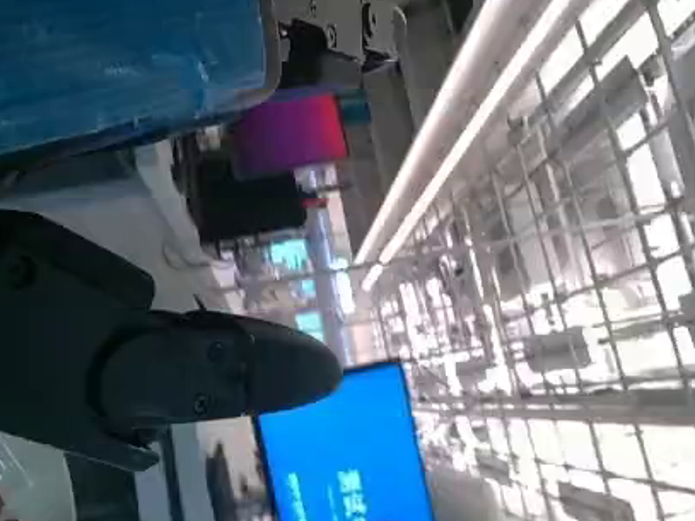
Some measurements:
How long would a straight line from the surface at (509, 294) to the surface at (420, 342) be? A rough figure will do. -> 94 cm
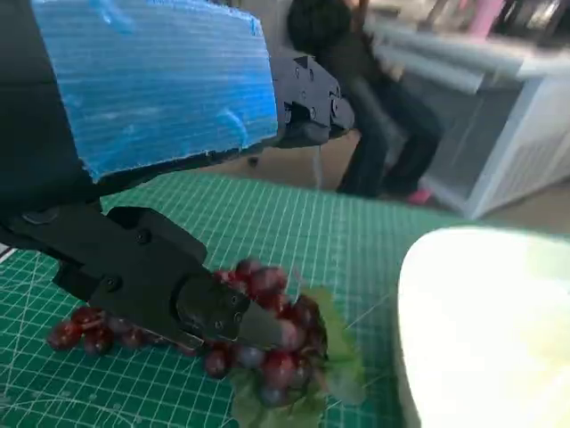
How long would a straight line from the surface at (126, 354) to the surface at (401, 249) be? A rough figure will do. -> 25 cm
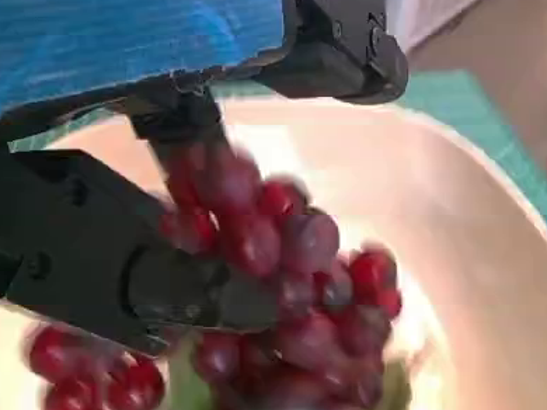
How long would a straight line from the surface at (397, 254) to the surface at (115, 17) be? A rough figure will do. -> 25 cm
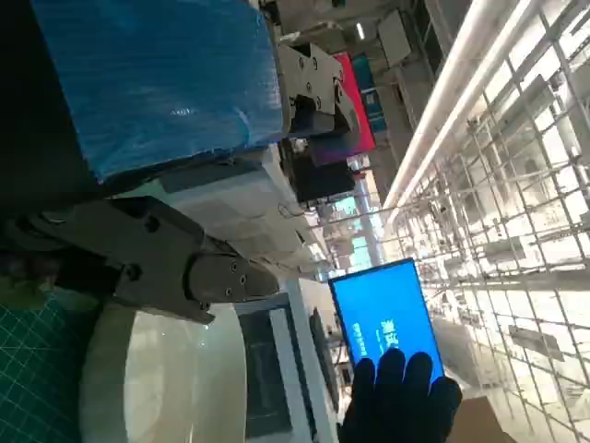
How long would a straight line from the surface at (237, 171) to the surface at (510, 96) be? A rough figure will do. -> 309 cm
